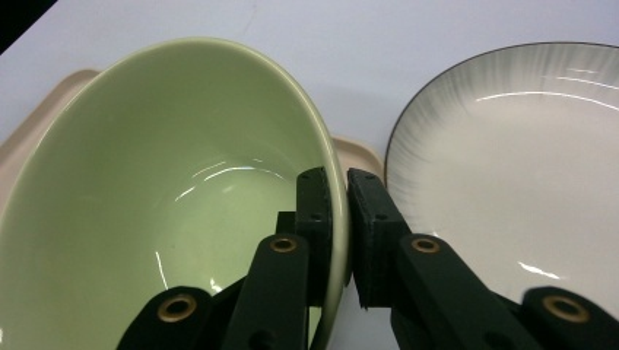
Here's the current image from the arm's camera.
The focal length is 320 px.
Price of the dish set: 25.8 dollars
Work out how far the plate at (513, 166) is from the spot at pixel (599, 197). 43 millimetres.
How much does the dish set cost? The dish set costs 25.8 dollars.
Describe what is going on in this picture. A black gripper has its two jaws on either side of the rim of a shiny light green bowl. A white plate with a grey rim is on the right, and part of a beige tray shows beneath the bowl. Everything is on a plain, pale surface.
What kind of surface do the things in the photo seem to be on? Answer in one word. Table
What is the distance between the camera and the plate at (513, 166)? 189 millimetres.
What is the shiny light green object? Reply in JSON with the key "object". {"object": "bowl"}
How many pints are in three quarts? There are 6 pints in three quarts.
